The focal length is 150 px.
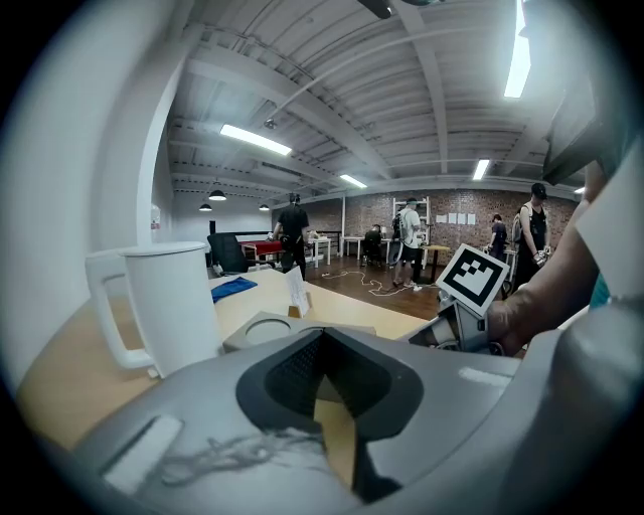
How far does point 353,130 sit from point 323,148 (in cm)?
106.6

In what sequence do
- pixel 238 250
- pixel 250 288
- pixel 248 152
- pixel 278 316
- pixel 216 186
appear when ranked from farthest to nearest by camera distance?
pixel 216 186, pixel 248 152, pixel 238 250, pixel 250 288, pixel 278 316

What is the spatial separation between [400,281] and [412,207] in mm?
1378

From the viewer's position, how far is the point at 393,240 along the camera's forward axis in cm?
258.2

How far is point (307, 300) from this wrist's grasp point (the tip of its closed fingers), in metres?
0.345

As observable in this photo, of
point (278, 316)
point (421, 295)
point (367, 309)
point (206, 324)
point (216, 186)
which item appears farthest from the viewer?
point (216, 186)

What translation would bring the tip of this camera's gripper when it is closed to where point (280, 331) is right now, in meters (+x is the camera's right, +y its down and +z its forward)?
(-0.084, 0.081, 0.134)

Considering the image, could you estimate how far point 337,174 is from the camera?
4832 millimetres

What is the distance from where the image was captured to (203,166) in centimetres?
343.4

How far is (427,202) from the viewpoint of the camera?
3.544 metres

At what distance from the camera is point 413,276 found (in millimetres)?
3008

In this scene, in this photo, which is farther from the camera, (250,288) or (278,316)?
(250,288)

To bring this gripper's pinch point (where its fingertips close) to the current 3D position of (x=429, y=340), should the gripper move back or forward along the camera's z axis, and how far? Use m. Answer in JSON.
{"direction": "forward", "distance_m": 0.036}

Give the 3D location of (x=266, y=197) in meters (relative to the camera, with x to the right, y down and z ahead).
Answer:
(-2.100, -2.094, 5.127)

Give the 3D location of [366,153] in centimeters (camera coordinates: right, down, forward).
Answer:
(91.2, -217.4, 281.9)

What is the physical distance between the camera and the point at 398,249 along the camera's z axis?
97.35 inches

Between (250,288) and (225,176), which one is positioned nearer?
(250,288)

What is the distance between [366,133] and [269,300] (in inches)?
134.93

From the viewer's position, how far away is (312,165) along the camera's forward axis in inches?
165.73

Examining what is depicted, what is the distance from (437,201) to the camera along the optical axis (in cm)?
374.8

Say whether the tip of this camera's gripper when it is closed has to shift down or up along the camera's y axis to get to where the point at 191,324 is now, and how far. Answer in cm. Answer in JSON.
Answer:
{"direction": "down", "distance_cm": 4.5}

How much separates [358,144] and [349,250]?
141.69 inches

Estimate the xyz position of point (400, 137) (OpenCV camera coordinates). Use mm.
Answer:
(1571, -2410, 2437)

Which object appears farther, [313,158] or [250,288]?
[313,158]

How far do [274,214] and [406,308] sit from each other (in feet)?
16.600

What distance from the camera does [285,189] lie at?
5180mm

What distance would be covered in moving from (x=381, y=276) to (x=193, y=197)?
6174 mm
